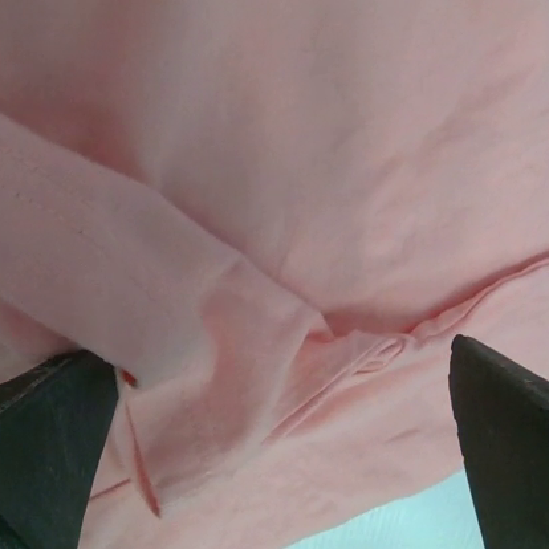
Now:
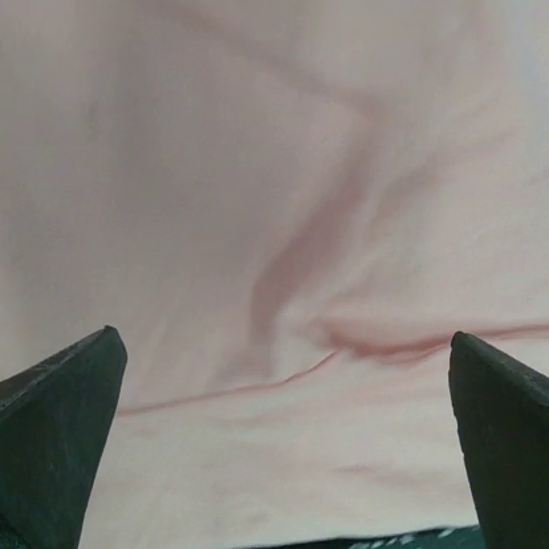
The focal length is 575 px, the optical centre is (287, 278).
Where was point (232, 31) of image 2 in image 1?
out of view
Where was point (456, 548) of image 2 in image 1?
out of view
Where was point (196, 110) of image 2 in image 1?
out of view
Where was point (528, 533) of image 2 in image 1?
on the gripper
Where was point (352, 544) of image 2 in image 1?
out of view
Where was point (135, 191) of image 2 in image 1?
out of view
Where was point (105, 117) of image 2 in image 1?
out of view
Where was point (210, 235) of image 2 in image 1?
out of view
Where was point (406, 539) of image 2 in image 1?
out of view
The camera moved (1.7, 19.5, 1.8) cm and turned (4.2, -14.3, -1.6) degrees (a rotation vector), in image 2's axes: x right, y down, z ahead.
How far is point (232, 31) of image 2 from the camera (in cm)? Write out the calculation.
Same point in image 1: out of view, so can't triangulate
Estimated depth ≈ 18.3 cm
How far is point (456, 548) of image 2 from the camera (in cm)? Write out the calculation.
Same point in image 1: out of view, so can't triangulate
Estimated depth ≈ 30.3 cm
